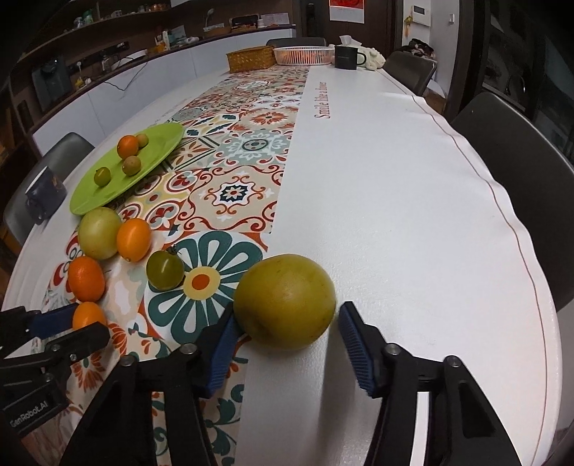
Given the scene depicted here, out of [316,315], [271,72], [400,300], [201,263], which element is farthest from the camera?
[271,72]

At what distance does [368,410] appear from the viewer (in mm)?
91

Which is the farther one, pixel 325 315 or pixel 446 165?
pixel 446 165

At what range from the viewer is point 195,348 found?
75mm

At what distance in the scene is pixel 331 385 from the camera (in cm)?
10.2

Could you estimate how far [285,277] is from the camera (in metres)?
0.094

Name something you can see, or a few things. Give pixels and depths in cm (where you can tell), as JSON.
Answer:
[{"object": "white tablecloth", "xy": [395, 179], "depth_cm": 19.5}, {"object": "white basket", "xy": [303, 54]}, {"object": "yellow-green round pear-like fruit", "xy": [285, 301], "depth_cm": 9.0}, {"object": "woven basket", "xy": [251, 59], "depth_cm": 60.1}, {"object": "black mug", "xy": [346, 57]}]

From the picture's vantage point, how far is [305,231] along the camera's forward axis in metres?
0.163

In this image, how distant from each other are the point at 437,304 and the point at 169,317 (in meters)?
0.181

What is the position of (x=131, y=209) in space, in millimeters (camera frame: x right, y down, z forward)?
(-178, -43, 200)

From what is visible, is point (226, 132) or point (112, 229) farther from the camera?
point (226, 132)

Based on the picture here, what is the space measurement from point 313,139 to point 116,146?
1.194 feet

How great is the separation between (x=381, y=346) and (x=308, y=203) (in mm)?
129

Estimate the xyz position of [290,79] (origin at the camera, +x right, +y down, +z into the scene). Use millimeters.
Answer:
(-1, -454, 472)

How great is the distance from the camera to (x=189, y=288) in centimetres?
14.1

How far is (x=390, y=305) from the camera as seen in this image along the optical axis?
0.414 feet

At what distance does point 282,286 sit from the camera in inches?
3.62

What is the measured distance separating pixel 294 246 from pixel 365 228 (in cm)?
5.6
